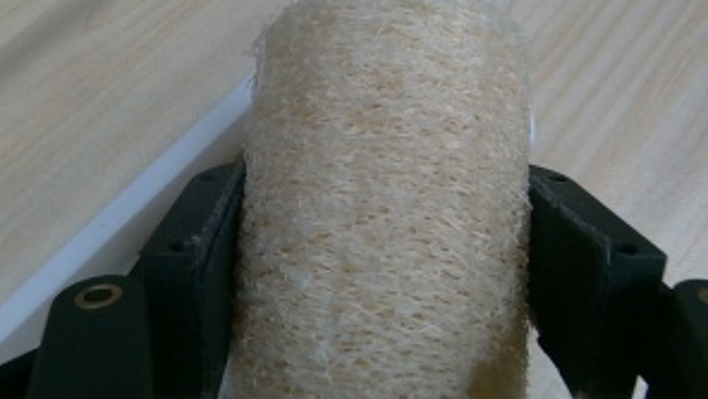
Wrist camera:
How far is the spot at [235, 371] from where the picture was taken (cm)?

7.6 cm.

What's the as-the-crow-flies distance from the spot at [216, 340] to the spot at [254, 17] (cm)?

10.2 cm.

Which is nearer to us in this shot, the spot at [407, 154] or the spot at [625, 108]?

The spot at [407, 154].

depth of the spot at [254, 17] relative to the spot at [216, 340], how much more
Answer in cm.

7.2 cm.

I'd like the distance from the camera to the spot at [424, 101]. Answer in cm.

7.1 cm.

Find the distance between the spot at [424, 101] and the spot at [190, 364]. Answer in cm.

4.8 cm.

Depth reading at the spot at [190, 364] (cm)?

7.0 cm.

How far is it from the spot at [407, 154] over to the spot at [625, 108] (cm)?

10.1 cm.

